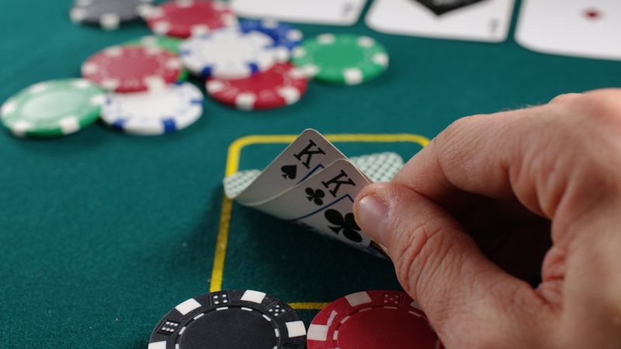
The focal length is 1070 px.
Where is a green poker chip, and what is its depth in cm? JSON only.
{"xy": [341, 58], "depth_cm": 42.3}
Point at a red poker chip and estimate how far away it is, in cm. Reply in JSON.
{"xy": [261, 88], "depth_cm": 40.2}
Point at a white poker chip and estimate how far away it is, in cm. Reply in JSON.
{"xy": [230, 53], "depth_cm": 42.2}
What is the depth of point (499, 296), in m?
0.25
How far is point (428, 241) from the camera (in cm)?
26.2
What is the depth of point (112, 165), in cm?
36.0
